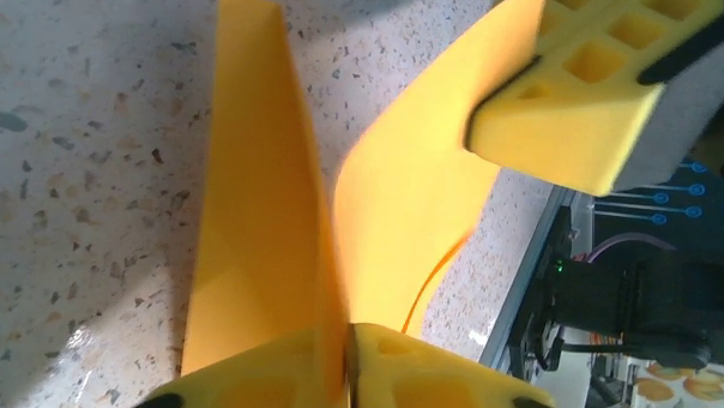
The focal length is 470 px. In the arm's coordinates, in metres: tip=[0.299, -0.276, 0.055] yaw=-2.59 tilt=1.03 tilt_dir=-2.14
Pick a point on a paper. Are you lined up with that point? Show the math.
Paper: at (258, 201)
Going straight down, the gripper lands at: (206, 302)
Gap right in the image ~ 0.015 m
Gap up in the image ~ 0.025 m
Image right, in the arm's axes = (cos(yaw), sin(yaw)) = (cos(-2.59), sin(-2.59)) = (-0.852, -0.524)
Image up, in the arm's axes = (-sin(yaw), cos(yaw)) = (0.524, -0.852)
Move = gap right * image right + gap up * image up = 0.015 * (-0.852, -0.524) + 0.025 * (0.524, -0.852) = (0.000, -0.029) m
Goal = tip + move = (0.299, -0.276) + (0.000, -0.029) = (0.299, -0.305) m
Distance to move = sqrt(0.000**2 + (-0.029)**2) = 0.029 m
Lined up (within 0.02 m)? 0.029 >= 0.02, so no
